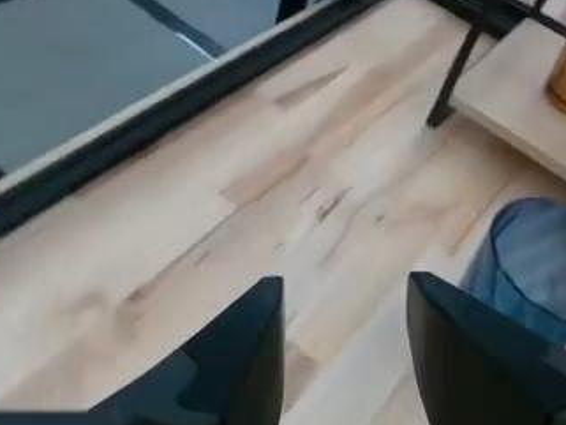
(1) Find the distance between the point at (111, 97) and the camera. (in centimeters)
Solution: Approx. 169.8cm
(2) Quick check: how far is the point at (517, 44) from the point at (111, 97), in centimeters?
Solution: Approx. 134.7cm
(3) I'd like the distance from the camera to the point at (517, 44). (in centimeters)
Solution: Approx. 59.6cm
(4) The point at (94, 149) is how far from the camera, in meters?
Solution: Approx. 0.451m
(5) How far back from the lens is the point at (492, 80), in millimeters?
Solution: Approx. 548mm
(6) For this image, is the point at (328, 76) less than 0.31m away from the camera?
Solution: No
